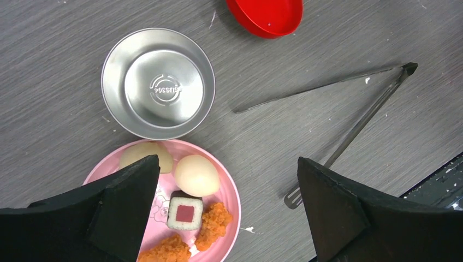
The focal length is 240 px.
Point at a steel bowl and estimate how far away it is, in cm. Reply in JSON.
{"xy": [158, 79], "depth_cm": 29.5}
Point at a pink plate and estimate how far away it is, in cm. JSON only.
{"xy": [180, 148], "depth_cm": 29.0}
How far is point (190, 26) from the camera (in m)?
0.30
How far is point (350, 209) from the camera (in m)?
0.08
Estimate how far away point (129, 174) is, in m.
0.11
